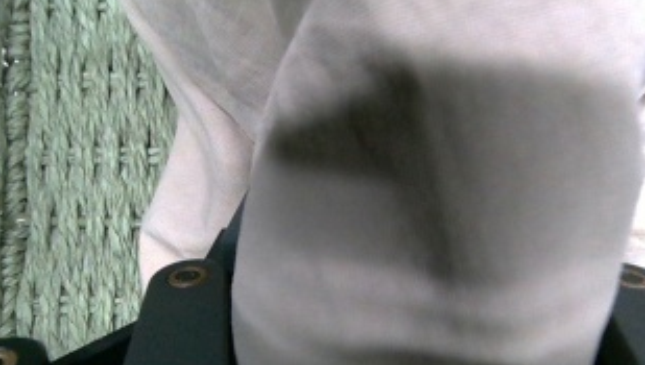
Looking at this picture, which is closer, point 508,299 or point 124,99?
point 508,299

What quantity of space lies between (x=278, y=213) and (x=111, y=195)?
9.8 cm

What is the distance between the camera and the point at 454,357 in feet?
0.194

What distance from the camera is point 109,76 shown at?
5.91 inches

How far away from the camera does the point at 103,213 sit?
0.474 ft

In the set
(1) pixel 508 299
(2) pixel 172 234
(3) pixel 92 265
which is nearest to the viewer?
(1) pixel 508 299

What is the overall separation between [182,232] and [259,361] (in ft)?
0.205

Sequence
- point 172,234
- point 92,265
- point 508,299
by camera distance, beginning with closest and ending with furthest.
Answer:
point 508,299 → point 172,234 → point 92,265

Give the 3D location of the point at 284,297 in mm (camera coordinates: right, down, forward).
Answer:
(-5, 17, 66)

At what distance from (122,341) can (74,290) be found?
0.260 ft

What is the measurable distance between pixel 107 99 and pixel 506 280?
5.34 inches

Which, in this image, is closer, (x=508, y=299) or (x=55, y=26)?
(x=508, y=299)

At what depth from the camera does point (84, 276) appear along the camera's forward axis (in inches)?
5.59

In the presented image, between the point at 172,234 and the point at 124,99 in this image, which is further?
the point at 124,99

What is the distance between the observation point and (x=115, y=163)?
0.479 feet

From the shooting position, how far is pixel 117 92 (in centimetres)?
14.9

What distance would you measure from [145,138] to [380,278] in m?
0.110

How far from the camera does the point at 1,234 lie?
142mm

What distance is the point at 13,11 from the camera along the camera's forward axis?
5.96 inches

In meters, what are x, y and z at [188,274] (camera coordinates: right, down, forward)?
(-0.023, 0.016, 0.081)

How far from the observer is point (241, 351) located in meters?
0.066

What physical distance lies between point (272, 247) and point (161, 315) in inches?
0.79

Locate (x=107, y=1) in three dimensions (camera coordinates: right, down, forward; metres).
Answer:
(-0.069, -0.058, 0.153)
